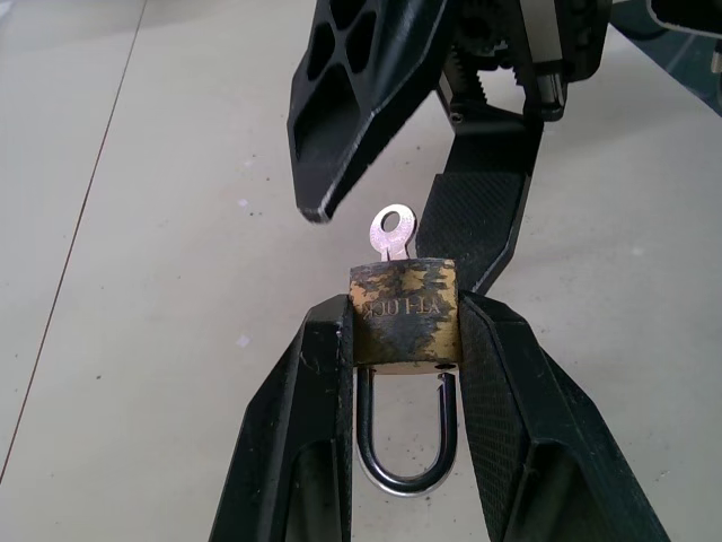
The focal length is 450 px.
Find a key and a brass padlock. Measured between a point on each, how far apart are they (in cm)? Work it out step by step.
Key: pixel (392, 233), depth: about 10.5 cm
Brass padlock: pixel (404, 316), depth: about 9.1 cm
Difference across the image: about 1.8 cm
Depth difference = 10.5 - 9.1 = 1.4 cm
Total distance = sqrt(difference across the image^2 + depth difference^2) = sqrt(1.8^2 + 1.4^2) = 2.3 cm
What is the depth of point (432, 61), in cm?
7.0
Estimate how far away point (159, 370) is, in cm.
19.7
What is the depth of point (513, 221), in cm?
11.5
